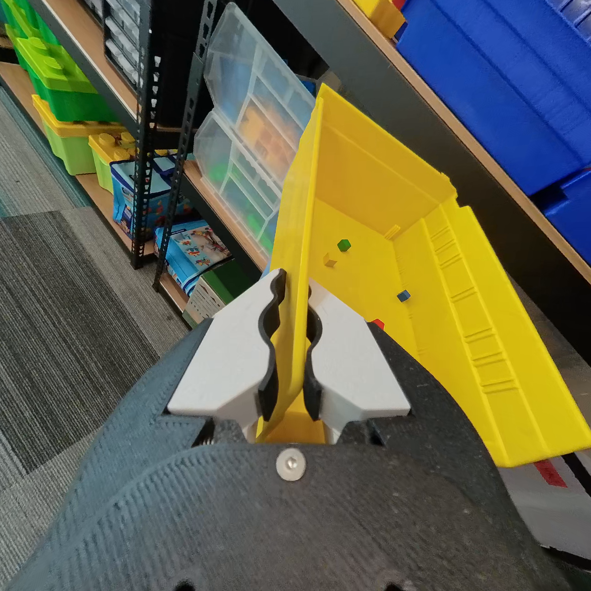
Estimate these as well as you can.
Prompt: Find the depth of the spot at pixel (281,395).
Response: Around 104 millimeters

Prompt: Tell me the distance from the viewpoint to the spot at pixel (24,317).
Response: Around 889 millimeters

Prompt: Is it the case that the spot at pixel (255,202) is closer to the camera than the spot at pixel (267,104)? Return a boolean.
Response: False

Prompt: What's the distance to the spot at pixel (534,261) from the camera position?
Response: Around 317 millimeters

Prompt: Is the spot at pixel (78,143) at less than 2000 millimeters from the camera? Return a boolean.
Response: True

